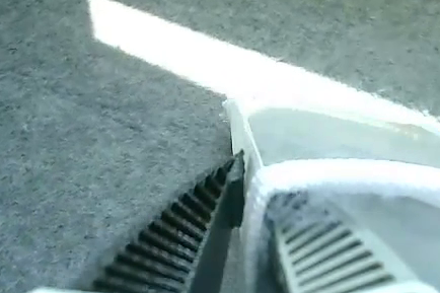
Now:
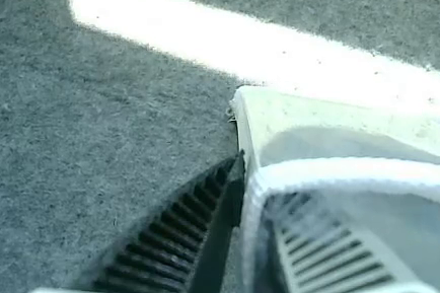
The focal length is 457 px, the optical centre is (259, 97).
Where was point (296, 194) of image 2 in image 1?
moved
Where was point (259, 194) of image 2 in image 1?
moved
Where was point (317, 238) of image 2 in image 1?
moved
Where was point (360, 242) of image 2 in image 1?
on the gripper
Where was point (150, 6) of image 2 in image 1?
[169, 39]
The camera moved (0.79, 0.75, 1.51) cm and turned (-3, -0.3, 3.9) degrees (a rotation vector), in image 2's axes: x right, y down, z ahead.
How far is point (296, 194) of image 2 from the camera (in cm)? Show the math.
Same point in image 1: it moved, so can't triangulate
Estimated depth ≈ 10.2 cm
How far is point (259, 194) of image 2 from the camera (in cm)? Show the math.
Same point in image 1: it moved, so can't triangulate
Estimated depth ≈ 10.2 cm
